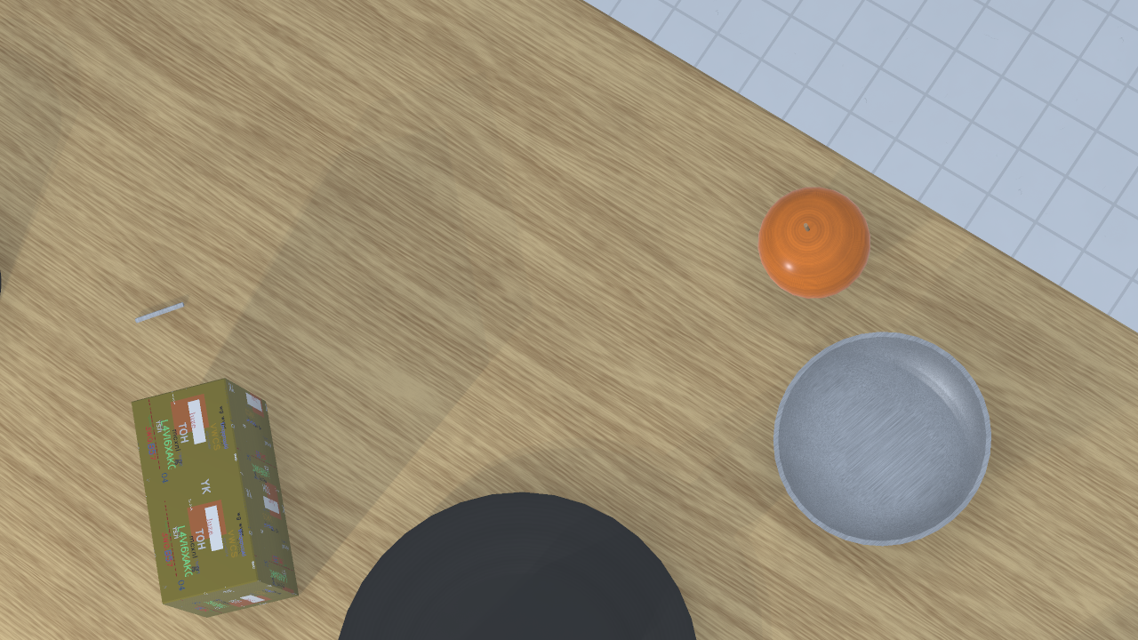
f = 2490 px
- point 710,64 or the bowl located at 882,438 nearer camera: bowl located at 882,438
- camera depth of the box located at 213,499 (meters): 1.54
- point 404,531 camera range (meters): 1.59
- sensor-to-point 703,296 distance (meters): 1.58
